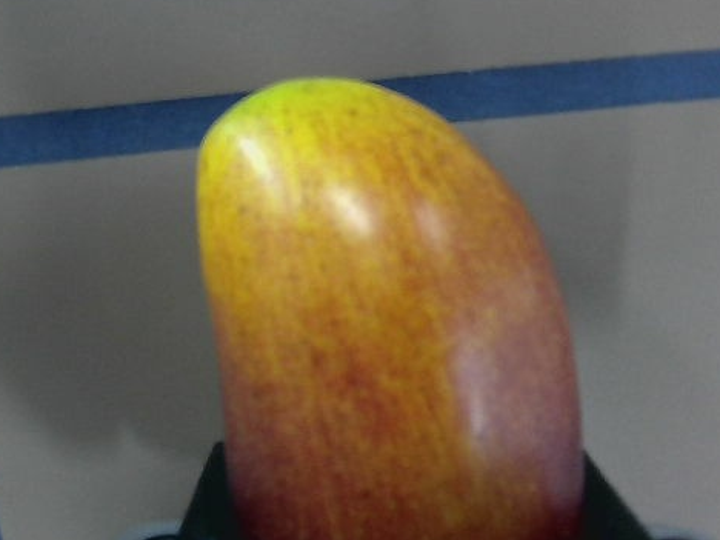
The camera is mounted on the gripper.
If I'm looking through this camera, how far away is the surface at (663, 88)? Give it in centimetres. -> 17.1 centimetres.
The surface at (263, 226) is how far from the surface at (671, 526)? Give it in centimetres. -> Looks like 15.2 centimetres.
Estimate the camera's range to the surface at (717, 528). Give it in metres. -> Somewhere near 0.198 metres.
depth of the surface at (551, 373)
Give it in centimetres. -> The surface at (551, 373) sits about 12.2 centimetres away.
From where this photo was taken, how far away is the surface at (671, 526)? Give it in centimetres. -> The camera is 20.0 centimetres from the surface at (671, 526).
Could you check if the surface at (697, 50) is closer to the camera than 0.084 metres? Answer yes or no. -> no
